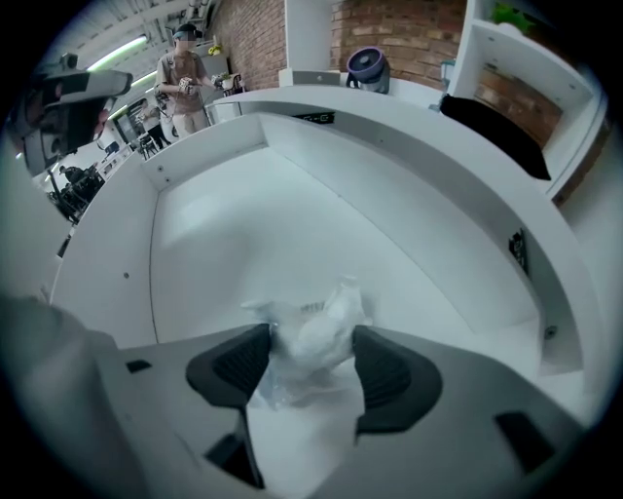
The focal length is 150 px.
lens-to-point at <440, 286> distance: 12.3 centimeters
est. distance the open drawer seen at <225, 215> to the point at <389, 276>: 22.1 centimeters
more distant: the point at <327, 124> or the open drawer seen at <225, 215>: the point at <327, 124>
